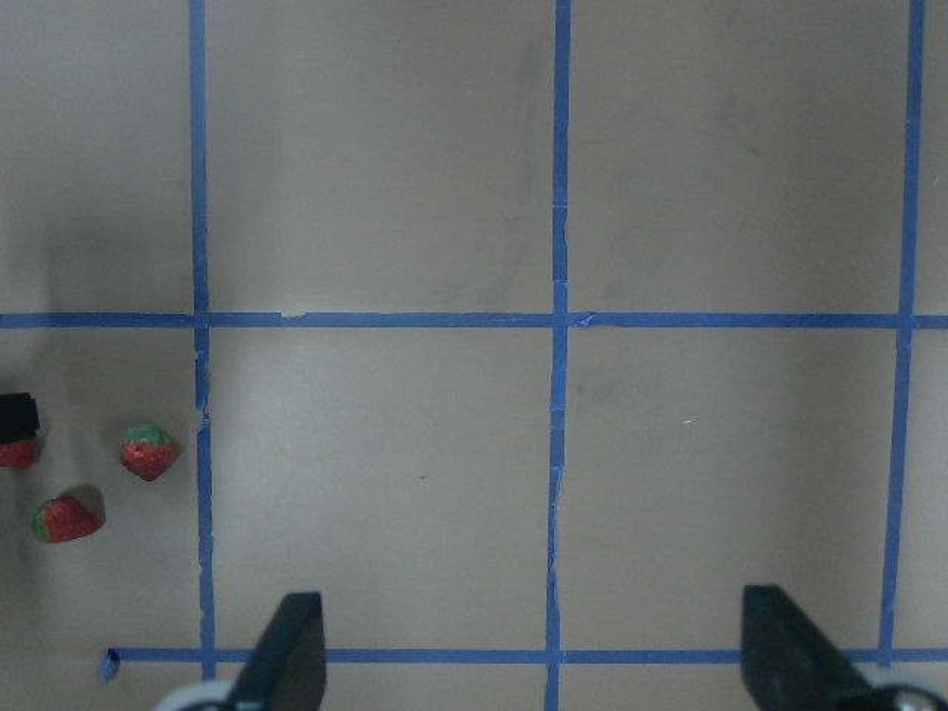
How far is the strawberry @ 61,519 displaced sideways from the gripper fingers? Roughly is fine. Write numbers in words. Twenty-nine centimetres to the left
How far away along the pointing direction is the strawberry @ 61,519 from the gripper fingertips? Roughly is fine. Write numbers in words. Twenty-eight centimetres
